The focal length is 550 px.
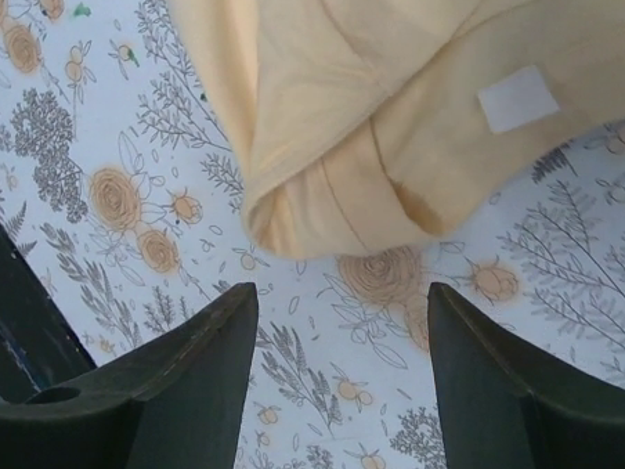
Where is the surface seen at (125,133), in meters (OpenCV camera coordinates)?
(-0.107, -0.058, 0.317)

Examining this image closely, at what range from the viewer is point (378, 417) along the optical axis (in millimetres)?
296

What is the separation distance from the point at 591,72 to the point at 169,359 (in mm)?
182

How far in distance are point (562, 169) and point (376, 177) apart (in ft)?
0.256

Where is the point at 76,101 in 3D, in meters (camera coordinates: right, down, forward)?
(-0.139, -0.079, 0.327)

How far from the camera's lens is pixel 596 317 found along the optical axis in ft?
0.744

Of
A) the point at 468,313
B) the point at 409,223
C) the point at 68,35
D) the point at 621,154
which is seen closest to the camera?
the point at 468,313

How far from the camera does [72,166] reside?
34.6 cm

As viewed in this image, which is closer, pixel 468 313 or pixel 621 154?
pixel 468 313

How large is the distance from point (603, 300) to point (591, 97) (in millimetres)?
87

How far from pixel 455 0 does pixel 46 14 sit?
0.785 feet

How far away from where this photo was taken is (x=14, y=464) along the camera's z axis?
4.9 cm

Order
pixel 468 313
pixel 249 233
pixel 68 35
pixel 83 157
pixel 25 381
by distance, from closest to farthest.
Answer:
1. pixel 468 313
2. pixel 249 233
3. pixel 68 35
4. pixel 83 157
5. pixel 25 381

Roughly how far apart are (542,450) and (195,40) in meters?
0.224

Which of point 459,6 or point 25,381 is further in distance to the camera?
point 25,381

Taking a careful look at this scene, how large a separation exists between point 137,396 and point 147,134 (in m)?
0.258

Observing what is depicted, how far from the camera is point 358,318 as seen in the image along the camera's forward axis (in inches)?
11.14

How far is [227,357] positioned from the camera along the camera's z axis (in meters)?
0.113

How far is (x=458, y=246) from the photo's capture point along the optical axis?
0.246 meters

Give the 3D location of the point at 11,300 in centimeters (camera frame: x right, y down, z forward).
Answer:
(-22.6, 5.0, 42.1)

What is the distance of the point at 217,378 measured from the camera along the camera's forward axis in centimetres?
10.5

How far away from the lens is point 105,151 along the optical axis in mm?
329
